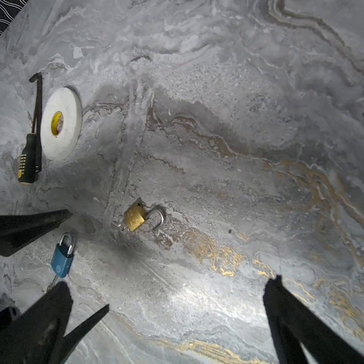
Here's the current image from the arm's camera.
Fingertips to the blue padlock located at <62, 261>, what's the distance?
0.277 m
